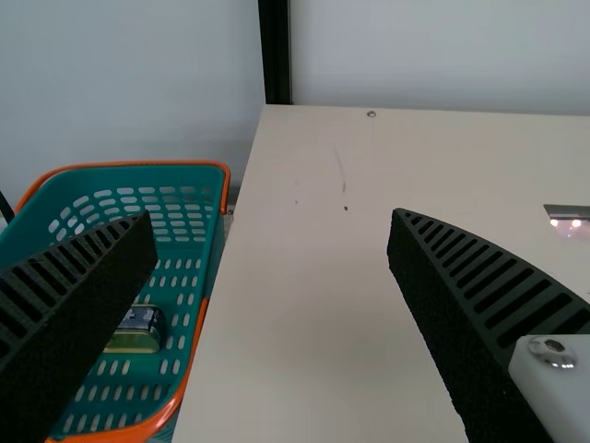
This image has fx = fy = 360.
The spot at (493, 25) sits 49.8cm from the camera.
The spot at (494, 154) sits 47.9cm from the camera.
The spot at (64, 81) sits 61.4cm from the camera.
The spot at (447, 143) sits 49.8cm from the camera.
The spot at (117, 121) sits 66.6cm from the camera.
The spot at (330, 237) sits 38.9cm from the camera.
